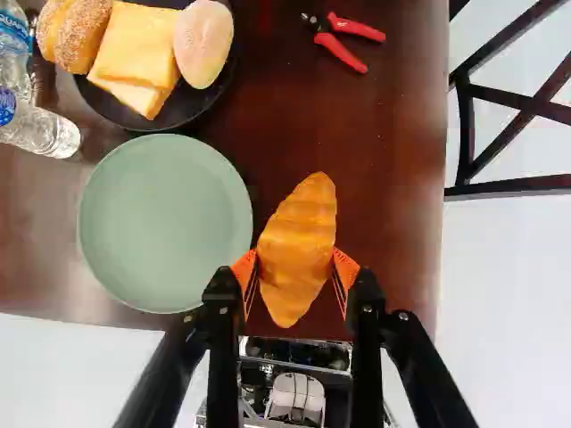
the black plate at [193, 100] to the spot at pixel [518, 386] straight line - 1822 mm.
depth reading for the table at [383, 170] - 313 mm.
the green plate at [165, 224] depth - 305 mm.
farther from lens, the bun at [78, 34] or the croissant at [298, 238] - The bun.
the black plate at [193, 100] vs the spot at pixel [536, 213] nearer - The black plate at [193, 100].
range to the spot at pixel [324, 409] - 657 mm.
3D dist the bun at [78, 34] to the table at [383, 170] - 446 mm.
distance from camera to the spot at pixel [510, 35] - 404 mm.
